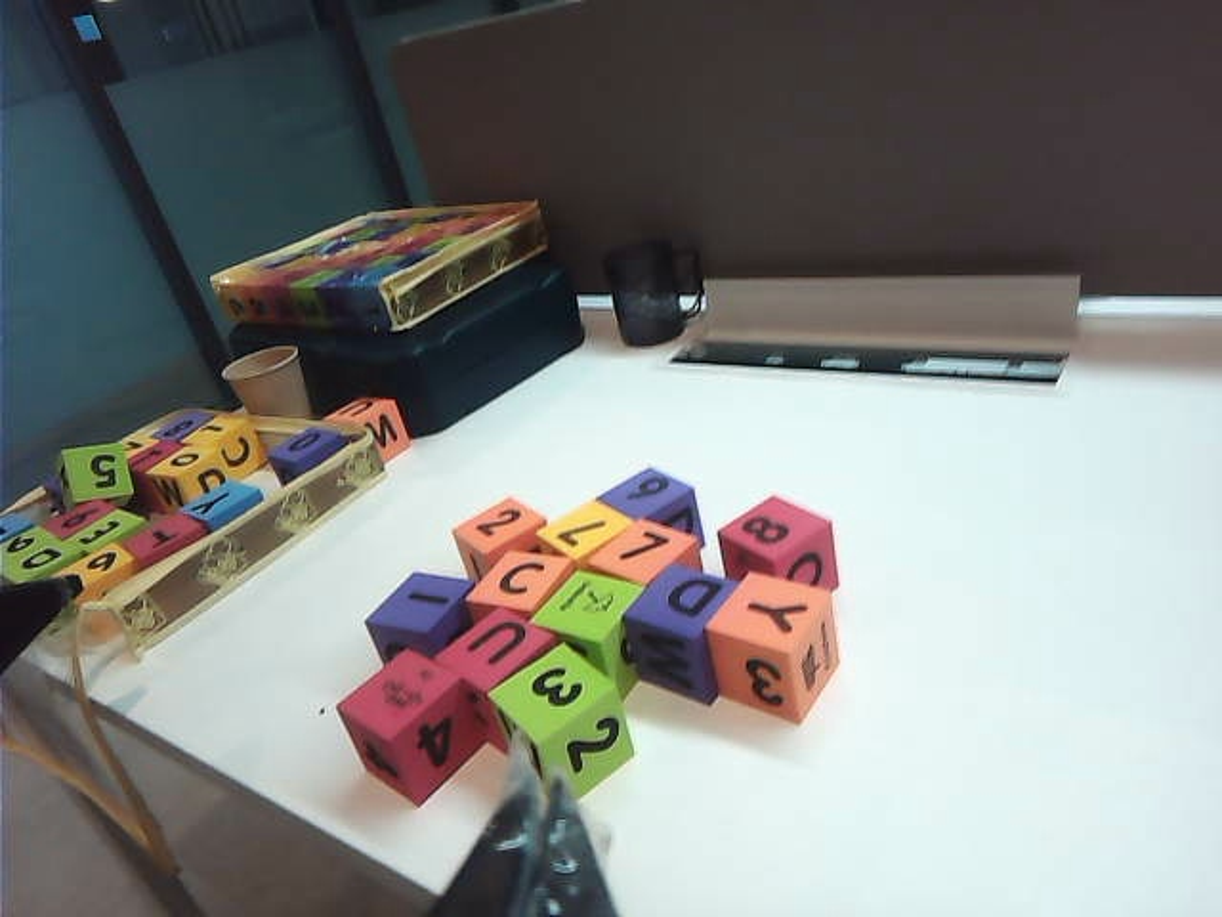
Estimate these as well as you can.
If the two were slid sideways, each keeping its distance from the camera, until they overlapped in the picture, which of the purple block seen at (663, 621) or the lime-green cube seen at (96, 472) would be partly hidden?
The lime-green cube.
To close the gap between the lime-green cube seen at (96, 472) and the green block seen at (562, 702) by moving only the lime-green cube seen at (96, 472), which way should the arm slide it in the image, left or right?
Right.
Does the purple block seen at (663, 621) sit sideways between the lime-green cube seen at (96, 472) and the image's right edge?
Yes.
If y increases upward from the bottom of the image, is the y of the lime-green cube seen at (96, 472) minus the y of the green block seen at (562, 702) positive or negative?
Positive.
